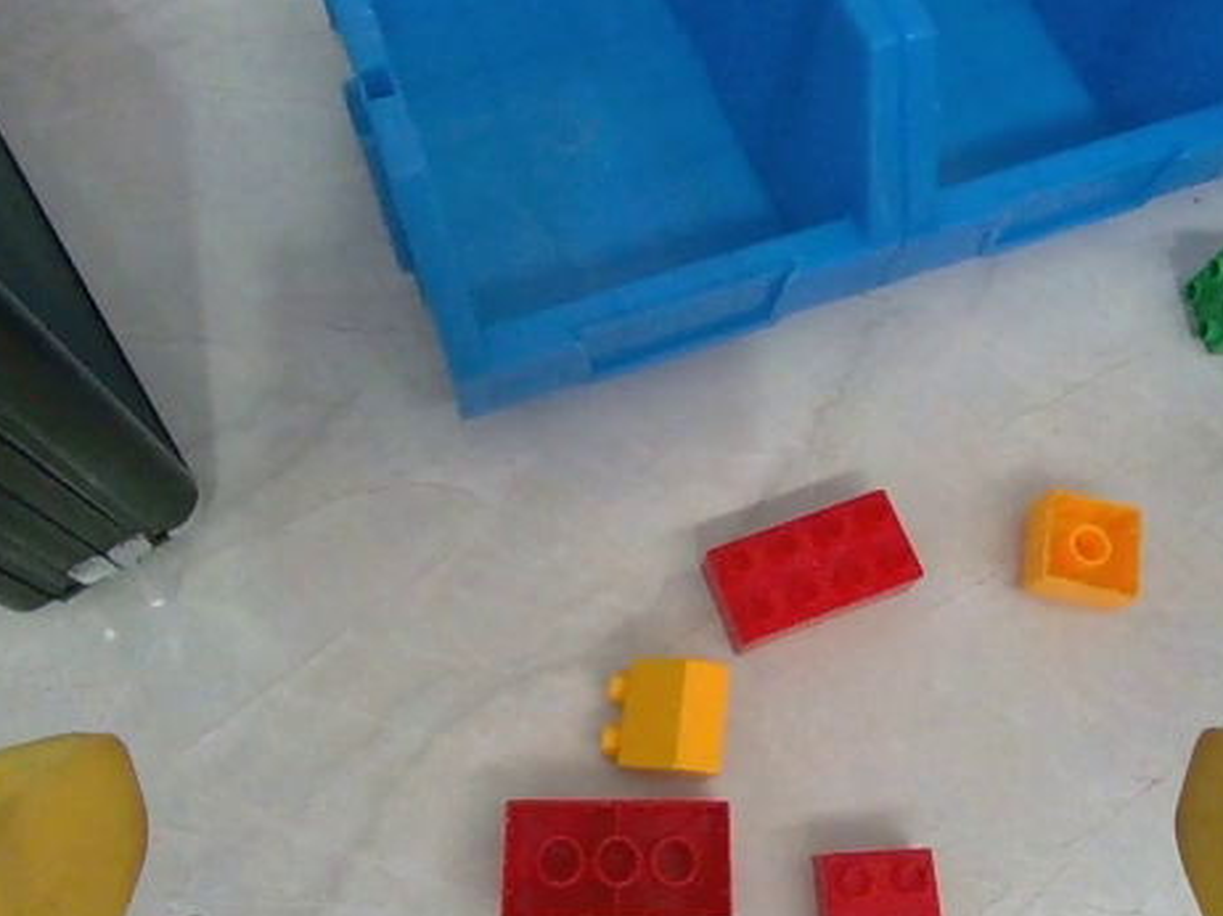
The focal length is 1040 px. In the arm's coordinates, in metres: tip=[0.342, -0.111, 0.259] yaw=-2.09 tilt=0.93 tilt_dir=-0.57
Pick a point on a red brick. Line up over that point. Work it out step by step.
Red brick: pixel (618, 861)
Going straight down, the gripper lands at: (601, 882)
Offset right in the picture ~ 0.005 m
Offset up in the picture ~ 0.005 m
Picture right, in the arm's axes = (cos(yaw), sin(yaw)) = (cos(-2.09), sin(-2.09)) = (-0.496, -0.868)
Picture up, in the arm's axes = (-sin(yaw), cos(yaw)) = (0.868, -0.496)
Move = offset right * picture right + offset up * picture up = 0.005 * (-0.496, -0.868) + 0.005 * (0.868, -0.496) = (0.002, -0.007) m
New position = tip + move = (0.342, -0.111) + (0.002, -0.007) = (0.344, -0.118) m
Distance to move = sqrt(0.002**2 + (-0.007)**2) = 0.007 m
Lined up already (within 0.02 m)? 0.007 < 0.02, so yes
